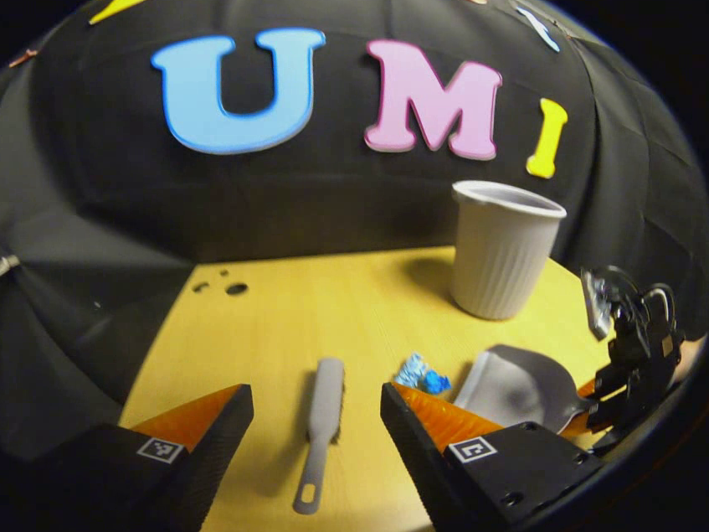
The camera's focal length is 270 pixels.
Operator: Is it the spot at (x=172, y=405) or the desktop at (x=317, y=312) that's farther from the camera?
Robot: the desktop at (x=317, y=312)
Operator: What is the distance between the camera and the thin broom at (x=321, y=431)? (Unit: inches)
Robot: 9.2in
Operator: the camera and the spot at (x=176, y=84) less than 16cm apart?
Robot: no
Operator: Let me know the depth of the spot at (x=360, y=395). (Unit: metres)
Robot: 0.331m
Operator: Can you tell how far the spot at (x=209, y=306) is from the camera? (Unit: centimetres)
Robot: 48.1cm
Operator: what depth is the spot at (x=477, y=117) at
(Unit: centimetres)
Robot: 47.2cm
